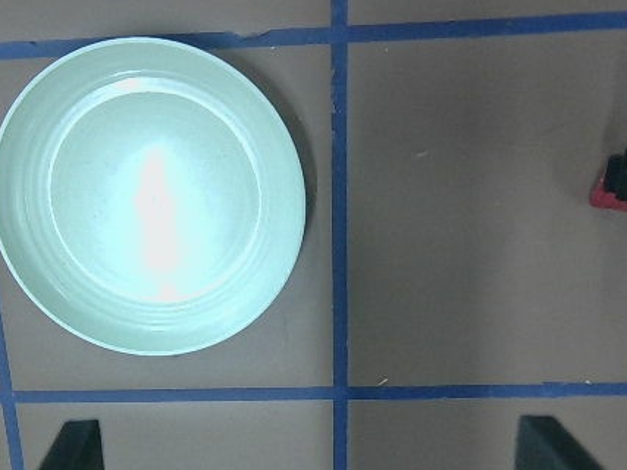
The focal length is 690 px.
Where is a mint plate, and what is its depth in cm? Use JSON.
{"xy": [12, 209], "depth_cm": 43.5}
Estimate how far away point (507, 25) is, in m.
0.40
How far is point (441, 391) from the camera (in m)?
0.47
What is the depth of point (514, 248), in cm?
44.0
